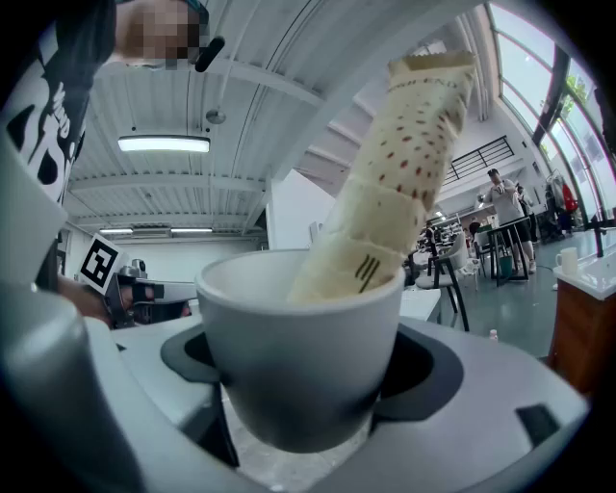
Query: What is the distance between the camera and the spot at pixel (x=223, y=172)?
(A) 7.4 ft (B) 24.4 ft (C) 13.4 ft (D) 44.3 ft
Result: A
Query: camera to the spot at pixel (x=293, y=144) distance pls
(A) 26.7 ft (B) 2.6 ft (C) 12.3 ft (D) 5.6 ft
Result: D
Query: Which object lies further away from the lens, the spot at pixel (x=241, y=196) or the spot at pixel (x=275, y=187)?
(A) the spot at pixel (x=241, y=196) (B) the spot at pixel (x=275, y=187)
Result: A
